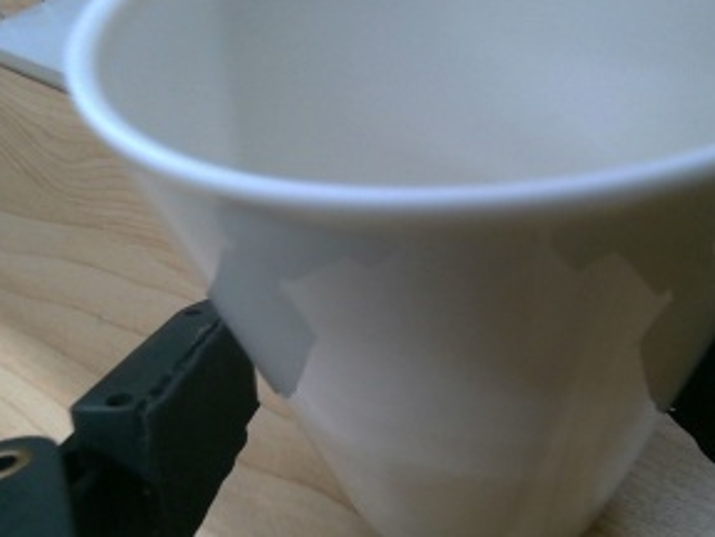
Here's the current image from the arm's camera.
[request] How much distance separates the camera from the spot at <53, 228>?
[reply] 20.8 cm.
[request] How much distance separates the camera from the spot at <204, 379>?
[reply] 7.7 cm.
[request] How much distance separates the camera from the spot at <176, 481>?
[reply] 7.1 cm.
[request] How much distance separates the camera from the spot at <6, 355>?
[reply] 17.1 cm.
[request] How much distance separates the camera from the spot at <194, 379>?
[reply] 7.4 cm.
[request] How much distance separates the camera from the spot at <256, 523>?
[reply] 12.3 cm.
